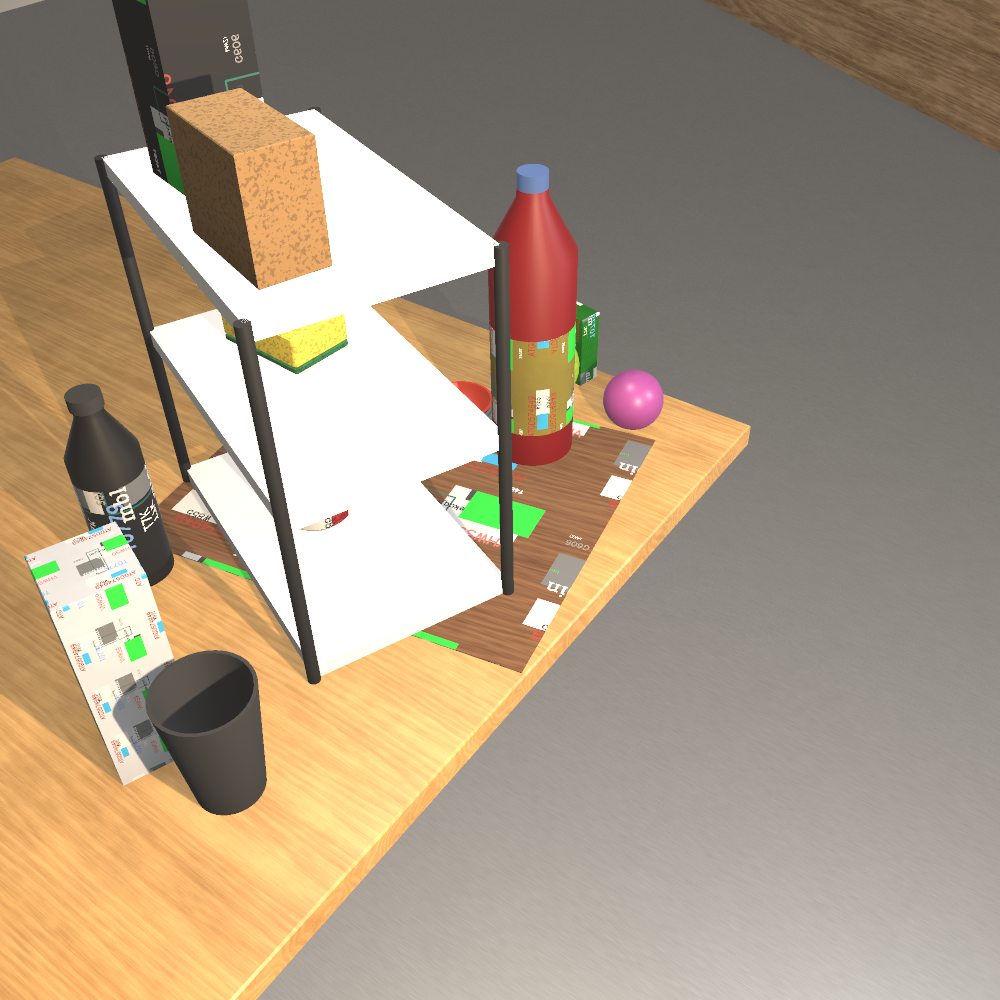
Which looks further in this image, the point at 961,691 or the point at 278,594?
the point at 961,691

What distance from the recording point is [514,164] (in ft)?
11.560

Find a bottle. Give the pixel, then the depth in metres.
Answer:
(538, 321), 1.016 metres

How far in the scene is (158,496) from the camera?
1.105 meters

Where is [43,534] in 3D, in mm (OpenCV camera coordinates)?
(-462, 35, 1062)

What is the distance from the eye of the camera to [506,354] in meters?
0.813

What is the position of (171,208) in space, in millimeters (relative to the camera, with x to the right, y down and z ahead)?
(-255, -226, 815)

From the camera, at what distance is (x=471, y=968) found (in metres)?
1.442

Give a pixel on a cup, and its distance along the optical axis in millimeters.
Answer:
(205, 705), 811 millimeters

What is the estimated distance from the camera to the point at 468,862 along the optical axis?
1.564m

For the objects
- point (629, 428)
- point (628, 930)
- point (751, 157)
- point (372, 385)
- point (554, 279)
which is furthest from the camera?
point (751, 157)

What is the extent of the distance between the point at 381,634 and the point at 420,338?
521 mm

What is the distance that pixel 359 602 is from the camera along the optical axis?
0.957 meters

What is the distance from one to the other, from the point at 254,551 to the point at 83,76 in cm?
399.8

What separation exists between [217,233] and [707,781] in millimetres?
1240

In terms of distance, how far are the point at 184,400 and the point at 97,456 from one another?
0.347 metres

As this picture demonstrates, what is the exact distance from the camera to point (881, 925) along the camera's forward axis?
1478 millimetres

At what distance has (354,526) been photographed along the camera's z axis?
3.403ft
